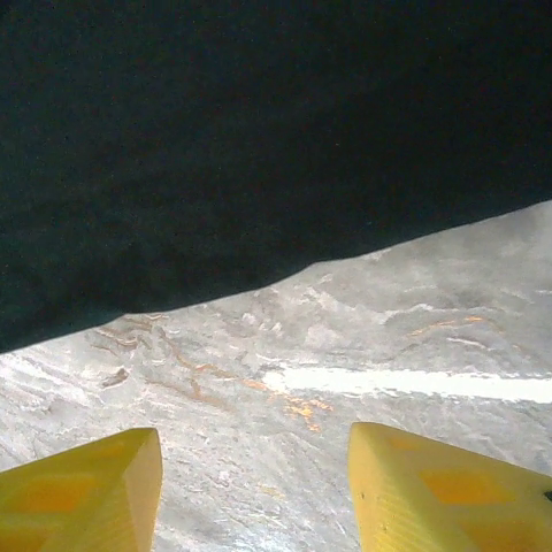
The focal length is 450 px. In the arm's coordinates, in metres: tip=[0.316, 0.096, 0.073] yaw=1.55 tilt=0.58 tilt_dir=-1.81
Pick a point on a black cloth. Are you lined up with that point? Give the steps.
Black cloth: at (96, 161)
Going straight down, the gripper lands at: (357, 334)
Gap right in the image ≈ -0.104 m
Gap up in the image ≈ 0.053 m
Image right, in the arm's axes = (cos(yaw), sin(yaw)) = (cos(1.55), sin(1.55)) = (0.021, 1.000)
Image up, in the arm's axes = (-sin(yaw), cos(yaw)) = (-1.000, 0.021)
Move = gap right × image right + gap up × image up = -0.104 × (0.021, 1.000) + 0.053 × (-1.000, 0.021) = (-0.055, -0.103) m
Goal = tip + move = (0.316, 0.096) + (-0.055, -0.103) = (0.261, -0.007) m
Length of the move = √((-0.055)² + (-0.103)²) = 0.117 m
Lined up (within 0.02 m)? 0.117 ≥ 0.02, so no
